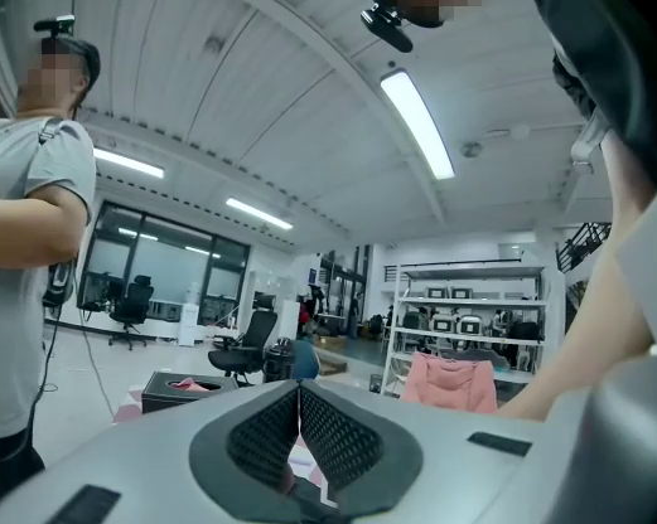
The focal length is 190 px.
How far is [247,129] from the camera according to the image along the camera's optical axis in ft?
6.035

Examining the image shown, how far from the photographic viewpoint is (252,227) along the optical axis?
455.4cm

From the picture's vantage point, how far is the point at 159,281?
3.109 m

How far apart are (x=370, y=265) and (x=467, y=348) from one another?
4.313 m

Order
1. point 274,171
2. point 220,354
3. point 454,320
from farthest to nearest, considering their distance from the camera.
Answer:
point 274,171 > point 454,320 > point 220,354

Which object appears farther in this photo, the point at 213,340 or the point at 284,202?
the point at 213,340

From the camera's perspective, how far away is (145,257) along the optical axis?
2949 mm

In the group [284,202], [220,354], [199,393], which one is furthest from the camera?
[284,202]

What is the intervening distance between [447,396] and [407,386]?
339mm

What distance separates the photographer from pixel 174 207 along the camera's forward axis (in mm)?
3259

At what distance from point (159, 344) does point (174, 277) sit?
4.933 ft

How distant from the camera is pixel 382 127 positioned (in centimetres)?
177.5

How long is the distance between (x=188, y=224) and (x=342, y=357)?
4578 mm

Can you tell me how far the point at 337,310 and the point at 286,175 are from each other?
441.0cm

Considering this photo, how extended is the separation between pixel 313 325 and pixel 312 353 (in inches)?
156.33

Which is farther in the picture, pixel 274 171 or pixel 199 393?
pixel 274 171

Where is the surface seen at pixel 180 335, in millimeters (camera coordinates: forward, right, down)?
(2882, -2882, 1413)

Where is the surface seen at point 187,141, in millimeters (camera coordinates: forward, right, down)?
(1882, -1747, -1635)

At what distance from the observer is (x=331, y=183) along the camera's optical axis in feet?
9.034

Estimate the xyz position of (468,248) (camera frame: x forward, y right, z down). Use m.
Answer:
(5.262, 4.236, -0.480)

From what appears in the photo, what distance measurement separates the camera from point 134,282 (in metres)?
2.429

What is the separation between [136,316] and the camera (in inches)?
86.14

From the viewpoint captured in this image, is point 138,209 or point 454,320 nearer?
point 454,320
